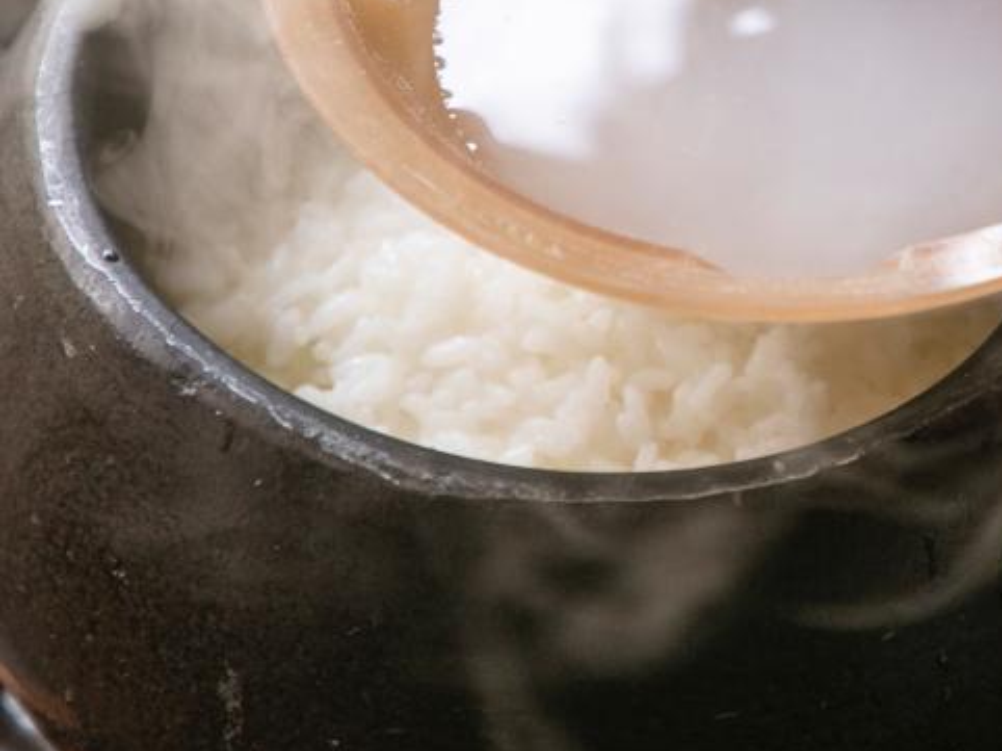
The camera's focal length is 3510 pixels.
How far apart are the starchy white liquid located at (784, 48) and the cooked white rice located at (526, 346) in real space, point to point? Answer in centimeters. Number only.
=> 6.4
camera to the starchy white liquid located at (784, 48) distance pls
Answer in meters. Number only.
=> 0.555
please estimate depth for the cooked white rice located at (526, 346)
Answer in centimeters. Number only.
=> 53.5
